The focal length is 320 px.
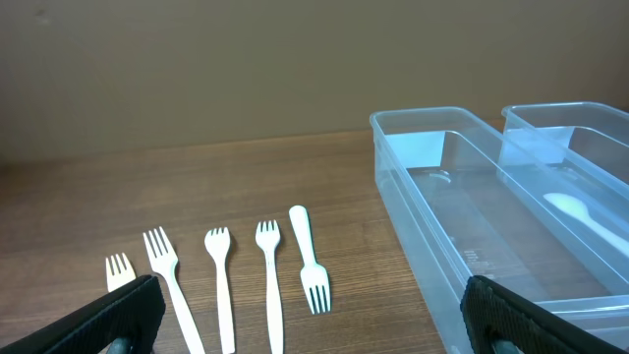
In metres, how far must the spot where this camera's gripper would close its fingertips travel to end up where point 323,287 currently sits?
0.219

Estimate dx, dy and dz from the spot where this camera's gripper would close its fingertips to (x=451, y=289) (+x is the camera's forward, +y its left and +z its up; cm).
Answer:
(12.3, -9.5, -4.3)

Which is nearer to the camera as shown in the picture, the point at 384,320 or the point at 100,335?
the point at 100,335

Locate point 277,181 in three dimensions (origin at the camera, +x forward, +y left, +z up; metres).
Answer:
(0.487, 0.057, -0.005)

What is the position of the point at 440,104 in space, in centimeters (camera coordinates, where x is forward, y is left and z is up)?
(62.9, -24.9, 14.5)

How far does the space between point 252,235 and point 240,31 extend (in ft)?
1.128

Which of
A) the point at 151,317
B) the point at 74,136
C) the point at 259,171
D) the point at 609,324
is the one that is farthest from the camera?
the point at 74,136

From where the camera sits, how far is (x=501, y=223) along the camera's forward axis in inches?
14.66

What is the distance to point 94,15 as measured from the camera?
492 millimetres

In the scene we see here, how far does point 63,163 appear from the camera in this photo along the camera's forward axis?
1.911ft

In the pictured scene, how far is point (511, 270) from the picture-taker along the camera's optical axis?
314 millimetres

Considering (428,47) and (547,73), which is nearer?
(428,47)

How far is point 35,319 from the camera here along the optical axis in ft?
0.979

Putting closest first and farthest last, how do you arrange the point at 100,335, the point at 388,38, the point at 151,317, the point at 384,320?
1. the point at 100,335
2. the point at 151,317
3. the point at 384,320
4. the point at 388,38

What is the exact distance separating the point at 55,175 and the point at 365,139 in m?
0.550

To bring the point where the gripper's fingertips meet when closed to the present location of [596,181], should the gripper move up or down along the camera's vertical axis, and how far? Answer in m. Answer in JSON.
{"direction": "up", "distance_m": 0.031}

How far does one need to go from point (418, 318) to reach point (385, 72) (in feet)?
1.448

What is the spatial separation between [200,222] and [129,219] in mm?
104

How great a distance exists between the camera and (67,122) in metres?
0.576

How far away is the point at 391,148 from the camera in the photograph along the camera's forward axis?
343 millimetres

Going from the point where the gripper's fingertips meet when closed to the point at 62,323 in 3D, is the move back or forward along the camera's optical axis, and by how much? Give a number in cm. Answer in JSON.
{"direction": "back", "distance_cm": 3.1}

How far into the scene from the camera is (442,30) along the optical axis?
1.811ft

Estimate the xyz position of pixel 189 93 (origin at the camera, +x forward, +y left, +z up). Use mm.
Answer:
(570, 225, 151)

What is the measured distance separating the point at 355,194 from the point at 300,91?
0.804ft

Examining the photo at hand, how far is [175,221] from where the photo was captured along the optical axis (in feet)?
1.358

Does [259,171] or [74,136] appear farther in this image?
[74,136]

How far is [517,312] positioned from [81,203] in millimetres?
558
